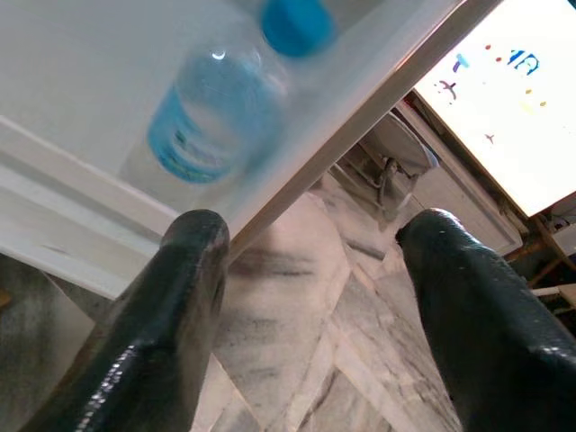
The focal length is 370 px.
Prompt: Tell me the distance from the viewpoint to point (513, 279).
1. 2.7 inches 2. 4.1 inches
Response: 1

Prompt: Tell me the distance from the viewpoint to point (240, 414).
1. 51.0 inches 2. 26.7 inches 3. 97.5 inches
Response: 2

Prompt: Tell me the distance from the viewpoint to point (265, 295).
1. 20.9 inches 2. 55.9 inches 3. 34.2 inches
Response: 3

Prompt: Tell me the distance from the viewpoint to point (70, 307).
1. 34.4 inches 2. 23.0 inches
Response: 2

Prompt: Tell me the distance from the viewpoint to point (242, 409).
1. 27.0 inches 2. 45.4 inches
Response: 1

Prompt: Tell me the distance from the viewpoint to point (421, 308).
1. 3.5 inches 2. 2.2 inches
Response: 1

